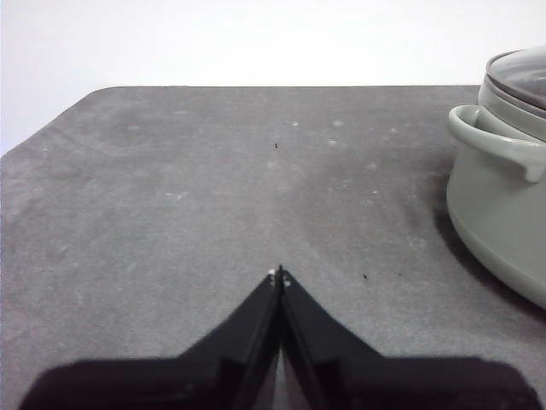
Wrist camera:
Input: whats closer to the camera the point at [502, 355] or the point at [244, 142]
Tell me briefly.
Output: Going with the point at [502, 355].
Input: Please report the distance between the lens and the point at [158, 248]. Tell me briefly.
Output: Maybe 33.8 centimetres.
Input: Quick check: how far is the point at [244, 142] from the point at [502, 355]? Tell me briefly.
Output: Approximately 38.9 centimetres.
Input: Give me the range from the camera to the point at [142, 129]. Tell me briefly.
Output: Somewhere near 57.6 centimetres.
